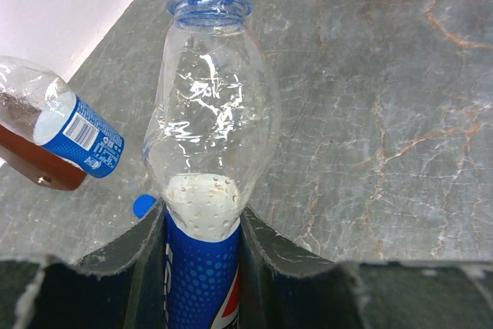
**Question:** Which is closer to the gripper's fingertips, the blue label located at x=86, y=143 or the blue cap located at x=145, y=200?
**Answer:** blue label

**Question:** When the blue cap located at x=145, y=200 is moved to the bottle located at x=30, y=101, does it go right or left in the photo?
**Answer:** left

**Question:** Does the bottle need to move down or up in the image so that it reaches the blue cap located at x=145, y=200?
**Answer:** down

